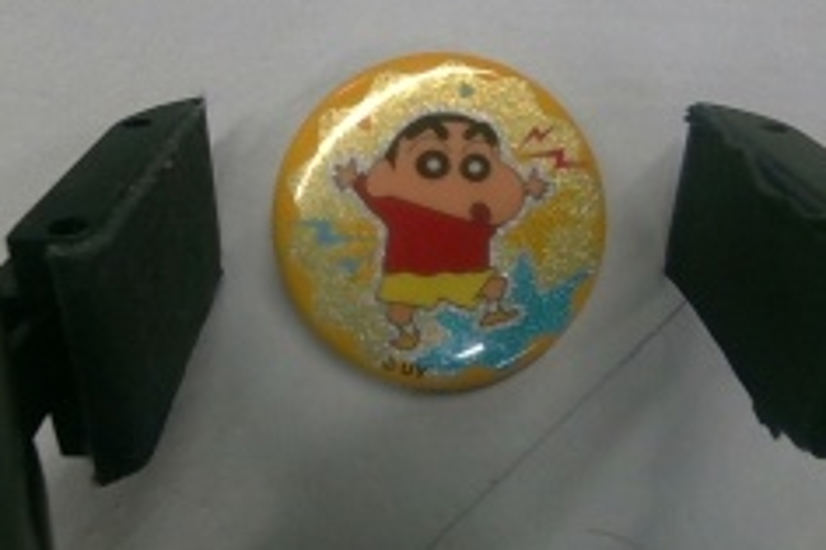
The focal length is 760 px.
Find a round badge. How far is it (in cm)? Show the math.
Position in the image: (439, 211)
Endpoints: (322, 337), (557, 101)
Size in the image = √((557 − 322)² + (337 − 101)²) = 333 px
Physical size ≈ 4.3 cm
Distance from the camera = focal length × physical size ÷ size in the image = 760 × 4.3 ÷ 333 = 9.8 cm
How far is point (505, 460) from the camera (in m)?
0.10
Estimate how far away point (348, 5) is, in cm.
10.8
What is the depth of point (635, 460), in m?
0.10
